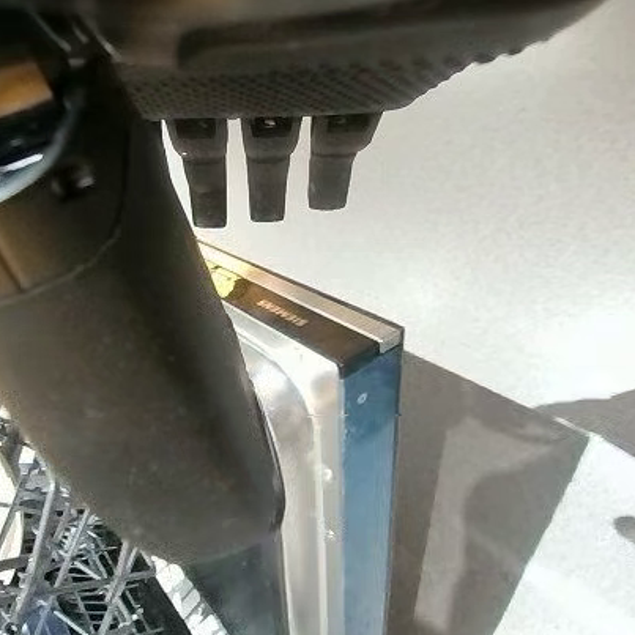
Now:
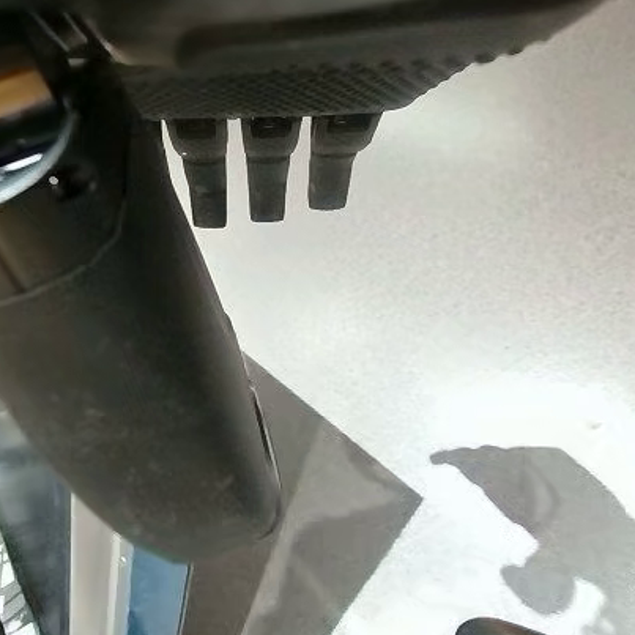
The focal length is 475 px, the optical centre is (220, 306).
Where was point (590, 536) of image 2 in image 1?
out of view
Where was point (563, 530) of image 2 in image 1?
out of view
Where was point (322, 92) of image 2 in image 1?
on the gripper
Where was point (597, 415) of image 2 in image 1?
out of view
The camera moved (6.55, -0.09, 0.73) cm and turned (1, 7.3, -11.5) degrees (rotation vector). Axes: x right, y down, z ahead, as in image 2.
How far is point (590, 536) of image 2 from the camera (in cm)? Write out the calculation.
Match in image 1: out of view, so can't triangulate
Estimated depth ≈ 49.9 cm
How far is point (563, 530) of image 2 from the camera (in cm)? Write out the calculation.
Match in image 1: out of view, so can't triangulate
Estimated depth ≈ 51.1 cm
